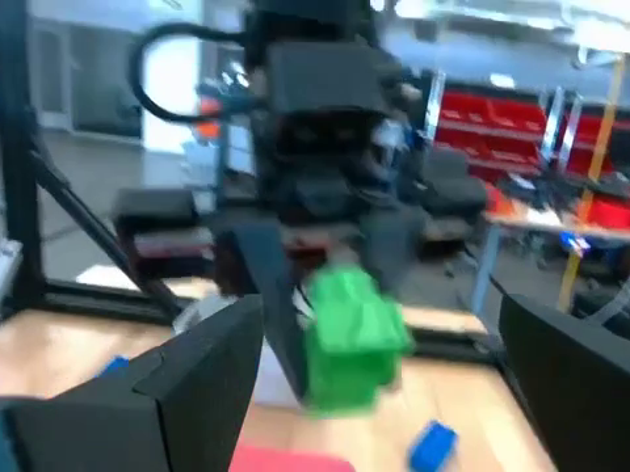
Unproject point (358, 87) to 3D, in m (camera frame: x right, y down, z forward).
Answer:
(0.019, -0.064, 0.183)

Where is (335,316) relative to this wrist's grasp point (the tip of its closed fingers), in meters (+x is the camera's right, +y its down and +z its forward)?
(-0.010, 0.009, 0.040)

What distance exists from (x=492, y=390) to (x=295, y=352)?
51.0 cm

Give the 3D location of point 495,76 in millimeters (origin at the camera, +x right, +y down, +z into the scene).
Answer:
(1926, -1700, 4413)

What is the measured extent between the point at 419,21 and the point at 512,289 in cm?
298.1

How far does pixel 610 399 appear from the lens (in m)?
0.07

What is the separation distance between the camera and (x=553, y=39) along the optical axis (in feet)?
13.97

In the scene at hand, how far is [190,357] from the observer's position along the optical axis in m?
0.07

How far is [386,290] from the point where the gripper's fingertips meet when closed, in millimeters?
79

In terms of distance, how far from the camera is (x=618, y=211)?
7.485ft

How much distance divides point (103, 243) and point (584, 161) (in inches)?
176.26

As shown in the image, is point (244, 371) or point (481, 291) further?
point (481, 291)

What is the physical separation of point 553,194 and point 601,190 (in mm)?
356

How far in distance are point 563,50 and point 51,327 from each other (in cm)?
514.5

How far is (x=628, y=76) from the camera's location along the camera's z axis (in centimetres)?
419.3

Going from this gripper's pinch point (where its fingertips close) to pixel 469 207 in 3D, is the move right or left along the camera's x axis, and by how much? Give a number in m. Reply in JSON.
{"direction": "right", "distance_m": 0.067}

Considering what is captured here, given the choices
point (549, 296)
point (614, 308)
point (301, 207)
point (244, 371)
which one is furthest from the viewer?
point (549, 296)

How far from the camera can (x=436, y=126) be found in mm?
4230

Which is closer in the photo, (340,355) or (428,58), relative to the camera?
(340,355)

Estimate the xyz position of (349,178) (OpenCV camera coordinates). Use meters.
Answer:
(0.018, -0.029, 0.218)

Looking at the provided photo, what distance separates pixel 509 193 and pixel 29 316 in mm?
2460

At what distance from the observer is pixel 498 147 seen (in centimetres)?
409.8

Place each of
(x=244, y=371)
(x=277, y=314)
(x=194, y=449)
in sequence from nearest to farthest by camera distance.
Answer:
(x=194, y=449), (x=244, y=371), (x=277, y=314)

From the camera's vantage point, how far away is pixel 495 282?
342.2 centimetres

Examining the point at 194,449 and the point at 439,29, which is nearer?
the point at 194,449

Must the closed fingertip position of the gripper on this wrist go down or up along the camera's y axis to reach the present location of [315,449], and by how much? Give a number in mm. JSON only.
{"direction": "down", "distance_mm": 204}

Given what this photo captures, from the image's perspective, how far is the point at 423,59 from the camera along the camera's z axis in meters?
4.50
